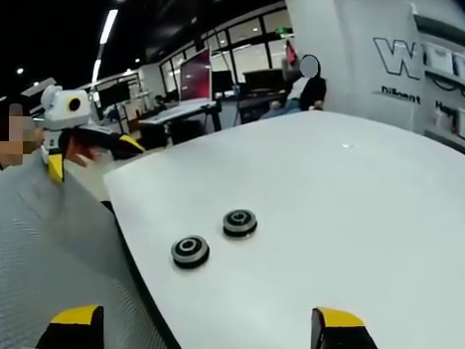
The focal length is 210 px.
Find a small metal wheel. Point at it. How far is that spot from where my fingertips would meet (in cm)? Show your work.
Where the fingertips would meet: pixel (214, 300), depth ≈ 12.5 cm
Small metal wheel: pixel (191, 251), depth ≈ 22.6 cm
Ahead = object depth − fingertip depth = 22.6 − 12.5 = 10.1 cm
Right of the fingertips ≈ -2.3 cm
Down from the fingertips ≈ -1.1 cm
Total distance = √(ahead² + right² + down²) = √(10.1² + (-2.3)² + (-1.1)²) = 10.4 cm
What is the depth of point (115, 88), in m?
2.636
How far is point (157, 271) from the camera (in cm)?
22.9
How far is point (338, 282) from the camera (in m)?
0.167
